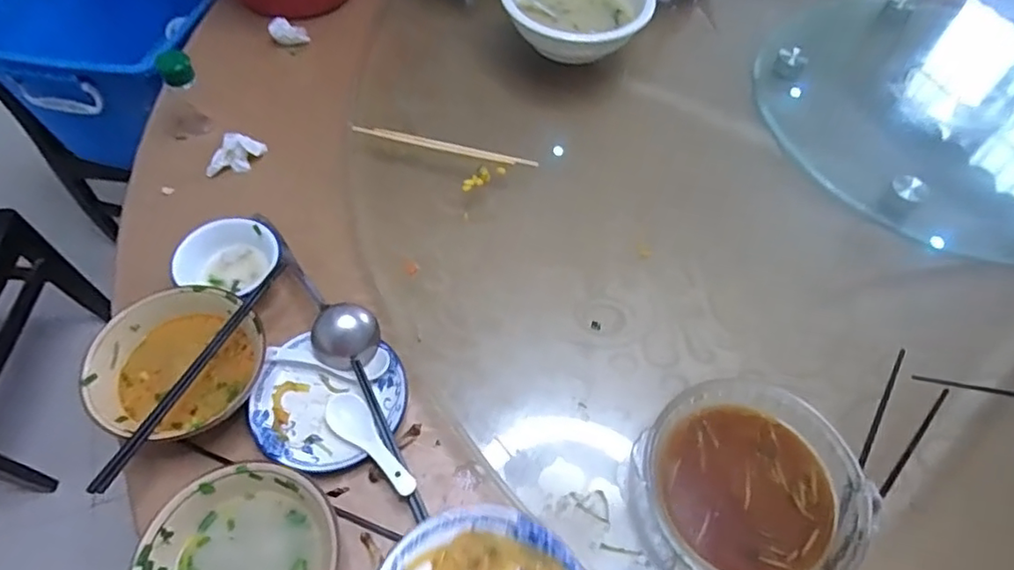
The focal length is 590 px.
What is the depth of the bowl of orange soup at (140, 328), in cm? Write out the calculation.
Edges: (81, 363), (261, 363)
Real size across the line of sight ≈ 18.2 cm
Size in pixels = 261 − 81 = 180 px
Distance = focal length × real size ÷ size in pixels = 590 × 18.2 ÷ 180 = 59.7 cm
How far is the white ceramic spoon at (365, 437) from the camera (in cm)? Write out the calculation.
Edges: (329, 397), (417, 485)
Real size across the line of sight ≈ 12.3 cm
Size in pixels = √((417 − 329)² + (485 − 397)²) = 124 px
Distance = focal length × real size ÷ size in pixels = 590 × 12.3 ÷ 124 = 58.5 cm
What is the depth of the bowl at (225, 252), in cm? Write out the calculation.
Edges: (171, 257), (280, 257)
Real size across the line of sight ≈ 12.6 cm
Size in pixels = 280 − 171 = 109 px
Distance = focal length × real size ÷ size in pixels = 590 × 12.6 ÷ 109 = 68.2 cm
